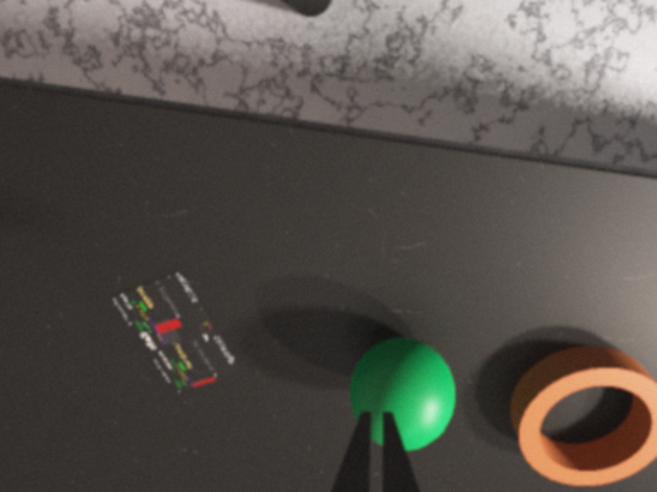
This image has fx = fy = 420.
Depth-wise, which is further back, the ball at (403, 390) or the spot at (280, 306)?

The spot at (280, 306)

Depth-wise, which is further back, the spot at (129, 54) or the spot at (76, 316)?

The spot at (129, 54)

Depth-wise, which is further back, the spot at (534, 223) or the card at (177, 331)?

The card at (177, 331)

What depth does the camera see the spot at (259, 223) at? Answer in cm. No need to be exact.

Approximately 28 cm

